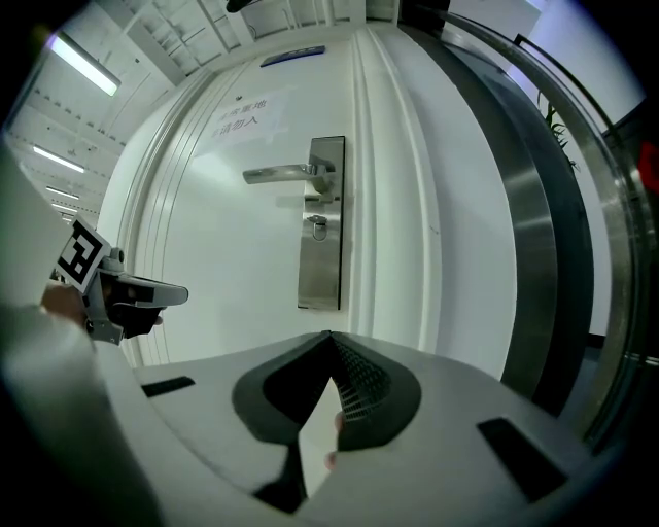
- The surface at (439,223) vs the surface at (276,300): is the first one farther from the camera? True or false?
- false
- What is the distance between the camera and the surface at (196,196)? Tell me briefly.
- The surface at (196,196) is at a depth of 12.7 inches.
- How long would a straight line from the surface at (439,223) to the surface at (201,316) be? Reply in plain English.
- Straight-line distance, the surface at (439,223) to the surface at (201,316): 19.1 inches.
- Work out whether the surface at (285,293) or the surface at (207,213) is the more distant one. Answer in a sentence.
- Of the surface at (285,293) and the surface at (207,213), the one with the larger depth is the surface at (207,213).
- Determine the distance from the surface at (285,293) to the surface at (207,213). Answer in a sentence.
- The real-world distance between the surface at (285,293) and the surface at (207,213) is approximately 11.0 inches.
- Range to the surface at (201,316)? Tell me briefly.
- The depth of the surface at (201,316) is 11.1 inches.
